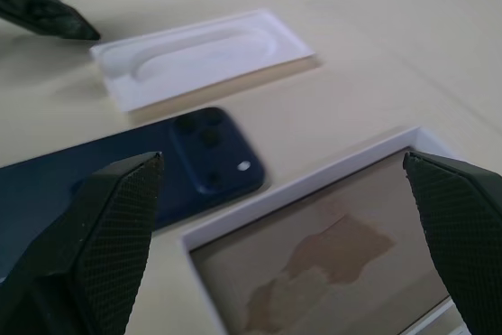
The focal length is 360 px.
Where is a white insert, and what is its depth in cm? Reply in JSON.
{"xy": [148, 69], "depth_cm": 29.0}
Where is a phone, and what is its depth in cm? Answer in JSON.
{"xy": [213, 167], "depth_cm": 21.5}
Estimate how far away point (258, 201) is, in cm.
19.6
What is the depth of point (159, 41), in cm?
31.3
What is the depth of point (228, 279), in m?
0.172
